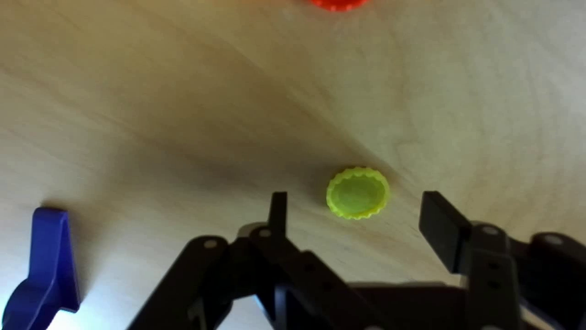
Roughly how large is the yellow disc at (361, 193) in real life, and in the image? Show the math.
Actual size ≈ 3.2 cm
Opposite edges: (326, 193), (389, 193)
Apparent size = 389 − 326 = 63 px
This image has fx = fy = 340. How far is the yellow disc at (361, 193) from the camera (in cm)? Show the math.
Distance from the camera = focal length × actual size / apparent size = 340 × 3.2 / 63 = 17.3 cm
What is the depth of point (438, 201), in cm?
14.8
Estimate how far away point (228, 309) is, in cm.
11.7
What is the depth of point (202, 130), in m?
0.153
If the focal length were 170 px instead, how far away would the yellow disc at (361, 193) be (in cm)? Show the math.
Distance from the camera = focal length × actual size / apparent size = 170 × 3.2 / 63 = 8.6 cm
